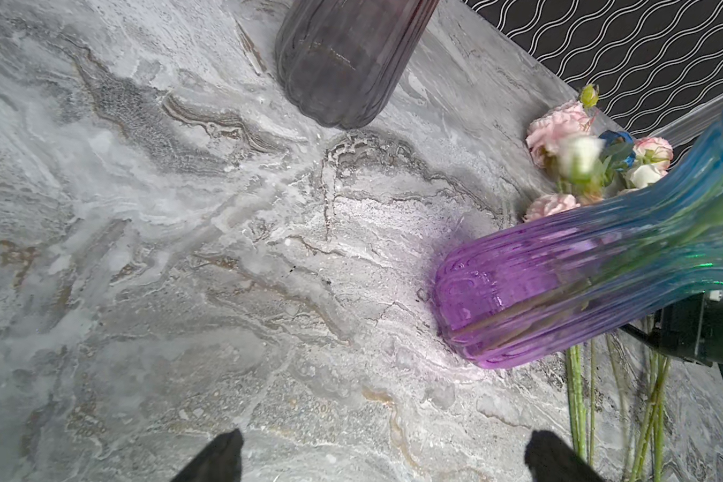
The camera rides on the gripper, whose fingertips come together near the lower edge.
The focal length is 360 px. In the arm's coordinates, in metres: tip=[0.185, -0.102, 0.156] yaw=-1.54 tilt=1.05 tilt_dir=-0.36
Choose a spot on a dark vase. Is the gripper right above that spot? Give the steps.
Dark vase: at (366, 2)
Spot straight below the gripper: (251, 452)
Gap right in the image ≈ 0.008 m
Gap up in the image ≈ 0.247 m
Image right, in the arm's axes = (cos(yaw), sin(yaw)) = (cos(-1.54), sin(-1.54)) = (0.031, -1.000)
Image up, in the arm's axes = (-sin(yaw), cos(yaw)) = (1.000, 0.031)
Move = gap right · image right + gap up · image up = 0.008 · (0.031, -1.000) + 0.247 · (1.000, 0.031) = (0.247, 0.000) m
Target = tip + move = (0.185, -0.102) + (0.247, 0.000) = (0.432, -0.102) m
Distance to move = √(0.247² + 0.000²) = 0.247 m
Lined up (within 0.02 m)? 0.247 ≥ 0.02, so no
